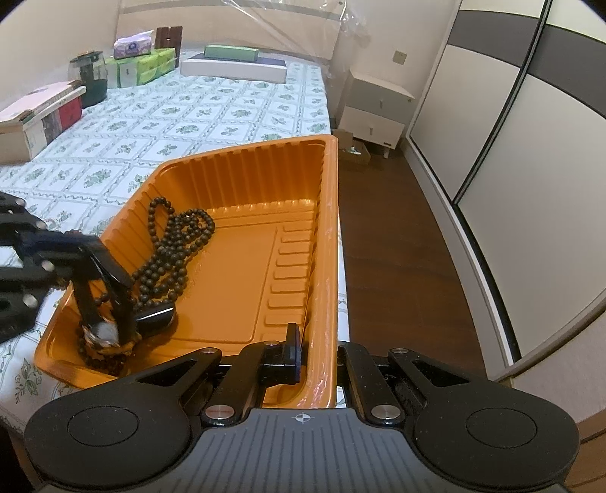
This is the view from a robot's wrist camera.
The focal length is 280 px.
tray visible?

Yes.

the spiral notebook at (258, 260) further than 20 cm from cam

No spiral notebook in this image.

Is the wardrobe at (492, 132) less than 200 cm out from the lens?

Yes.

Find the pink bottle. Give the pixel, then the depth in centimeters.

No pink bottle visible.

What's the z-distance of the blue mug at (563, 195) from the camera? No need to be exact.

Not in frame.

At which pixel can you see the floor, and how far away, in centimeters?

(398, 235), 124 cm

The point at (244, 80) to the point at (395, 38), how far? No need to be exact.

Around 135 cm.

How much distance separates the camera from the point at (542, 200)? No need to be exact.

Around 72 cm.

